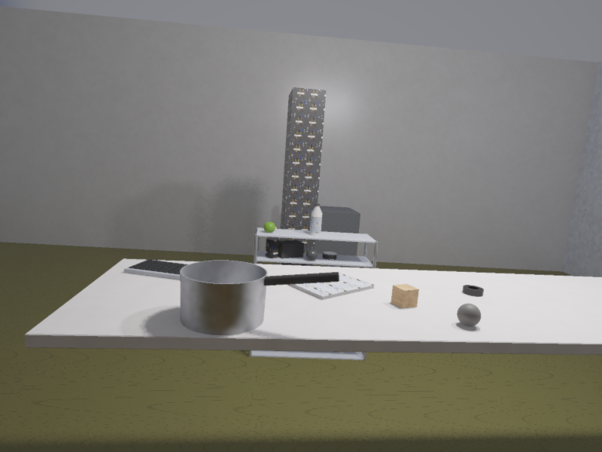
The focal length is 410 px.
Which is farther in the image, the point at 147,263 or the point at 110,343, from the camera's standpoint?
the point at 147,263

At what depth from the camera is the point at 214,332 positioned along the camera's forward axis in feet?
2.842

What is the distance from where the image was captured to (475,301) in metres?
1.220

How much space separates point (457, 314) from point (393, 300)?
184 millimetres

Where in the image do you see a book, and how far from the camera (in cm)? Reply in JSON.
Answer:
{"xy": [335, 288], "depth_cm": 122.0}

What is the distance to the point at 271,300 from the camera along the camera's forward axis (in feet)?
3.635

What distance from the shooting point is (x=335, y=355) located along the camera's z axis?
241.0cm

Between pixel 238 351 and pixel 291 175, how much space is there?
3.680ft

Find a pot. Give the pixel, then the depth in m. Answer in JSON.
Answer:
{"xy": [231, 299], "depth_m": 0.858}

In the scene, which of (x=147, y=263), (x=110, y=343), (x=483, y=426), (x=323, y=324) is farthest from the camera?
(x=483, y=426)

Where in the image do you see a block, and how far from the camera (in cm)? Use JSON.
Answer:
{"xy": [405, 295], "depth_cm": 111.1}

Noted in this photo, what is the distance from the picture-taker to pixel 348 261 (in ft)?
7.763

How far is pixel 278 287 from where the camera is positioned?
1224 mm

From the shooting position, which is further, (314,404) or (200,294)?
(314,404)

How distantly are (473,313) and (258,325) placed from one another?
52.3cm

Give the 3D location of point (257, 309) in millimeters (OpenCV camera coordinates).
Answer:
(-97, 186, 910)

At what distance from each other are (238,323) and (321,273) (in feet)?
0.689

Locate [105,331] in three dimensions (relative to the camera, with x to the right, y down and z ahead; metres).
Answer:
(-0.409, 0.220, 0.850)

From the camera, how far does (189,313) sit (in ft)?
2.888

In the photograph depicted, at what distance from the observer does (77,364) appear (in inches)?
83.93
